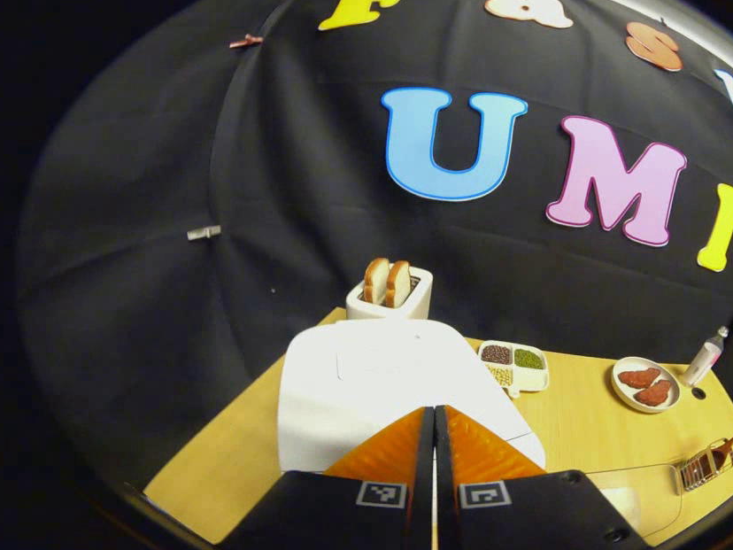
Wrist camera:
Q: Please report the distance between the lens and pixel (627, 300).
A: Its depth is about 49.3cm.
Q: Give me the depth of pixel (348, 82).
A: Roughly 58.6cm from the viewpoint.
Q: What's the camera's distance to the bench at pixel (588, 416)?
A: It's 34.7cm away.
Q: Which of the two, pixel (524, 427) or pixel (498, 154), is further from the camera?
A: It's pixel (498, 154).
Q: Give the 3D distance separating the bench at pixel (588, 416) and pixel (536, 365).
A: roughly 18.2cm
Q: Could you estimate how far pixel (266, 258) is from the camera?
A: Approximately 82.9cm.
